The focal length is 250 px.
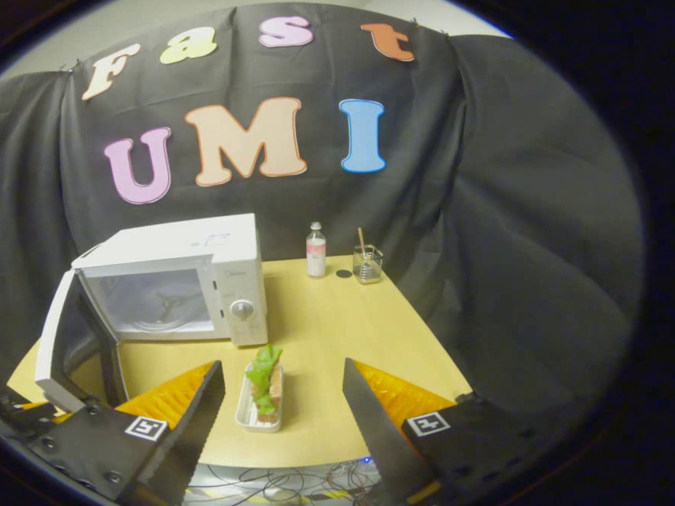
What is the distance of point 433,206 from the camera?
3.041 feet

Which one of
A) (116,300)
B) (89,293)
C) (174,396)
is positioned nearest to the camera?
(174,396)

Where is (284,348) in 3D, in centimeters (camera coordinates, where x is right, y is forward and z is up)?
(-10.9, 49.3, -23.7)

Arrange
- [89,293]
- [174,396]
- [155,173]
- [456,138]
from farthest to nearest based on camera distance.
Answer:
[456,138], [155,173], [89,293], [174,396]

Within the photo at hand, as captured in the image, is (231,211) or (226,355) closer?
(226,355)

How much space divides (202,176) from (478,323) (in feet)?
3.87

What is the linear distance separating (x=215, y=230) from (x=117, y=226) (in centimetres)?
54.0

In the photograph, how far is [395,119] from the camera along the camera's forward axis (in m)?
0.74

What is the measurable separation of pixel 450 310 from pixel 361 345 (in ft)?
2.18

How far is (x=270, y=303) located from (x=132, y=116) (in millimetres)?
852

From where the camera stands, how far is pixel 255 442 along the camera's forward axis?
0.875 ft

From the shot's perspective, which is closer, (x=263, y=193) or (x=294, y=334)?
(x=294, y=334)

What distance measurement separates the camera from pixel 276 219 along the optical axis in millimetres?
807

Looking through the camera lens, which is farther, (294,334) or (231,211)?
(231,211)

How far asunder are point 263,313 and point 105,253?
0.40 metres

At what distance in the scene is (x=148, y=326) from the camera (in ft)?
1.41

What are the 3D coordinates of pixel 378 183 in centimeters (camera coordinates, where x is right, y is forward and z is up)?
(15.6, 84.4, 27.7)

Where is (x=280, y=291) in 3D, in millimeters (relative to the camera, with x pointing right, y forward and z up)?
(-167, 709, -129)

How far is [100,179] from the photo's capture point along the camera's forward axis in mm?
527

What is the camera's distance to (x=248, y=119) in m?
0.61

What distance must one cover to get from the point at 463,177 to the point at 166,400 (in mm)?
1046

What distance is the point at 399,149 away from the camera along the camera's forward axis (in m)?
0.80

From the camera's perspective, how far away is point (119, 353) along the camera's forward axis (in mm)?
363
